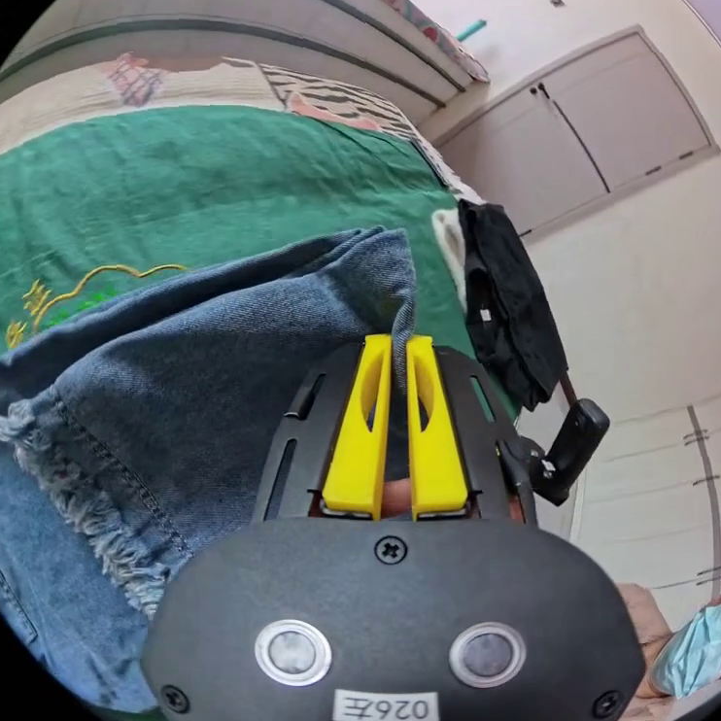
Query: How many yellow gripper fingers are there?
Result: There are two yellow gripper fingers.
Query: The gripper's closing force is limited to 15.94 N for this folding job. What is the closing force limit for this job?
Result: The closing force limit is 15.94 N.
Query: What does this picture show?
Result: A gripper with yellow fingers is holding the edge of a piece of blue denim clothing on a bed with a green cover, with dark clothing lying nearby.
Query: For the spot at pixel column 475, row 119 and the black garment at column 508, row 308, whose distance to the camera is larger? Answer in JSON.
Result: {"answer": "spot at pixel column 475, row 119"}
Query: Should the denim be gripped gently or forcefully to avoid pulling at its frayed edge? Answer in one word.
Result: Gently
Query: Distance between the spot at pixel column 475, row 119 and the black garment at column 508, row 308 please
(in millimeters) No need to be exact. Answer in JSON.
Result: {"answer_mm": 2075}
